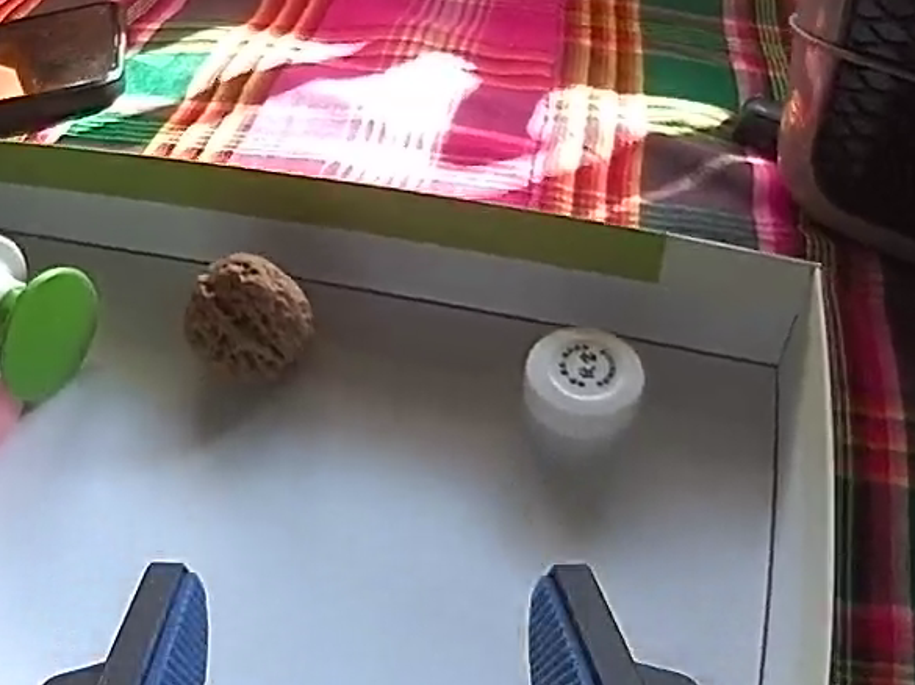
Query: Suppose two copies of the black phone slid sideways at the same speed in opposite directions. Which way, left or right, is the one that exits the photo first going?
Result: left
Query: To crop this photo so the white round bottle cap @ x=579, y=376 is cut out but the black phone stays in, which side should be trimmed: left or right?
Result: right
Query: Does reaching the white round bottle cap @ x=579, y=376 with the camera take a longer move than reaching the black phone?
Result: no
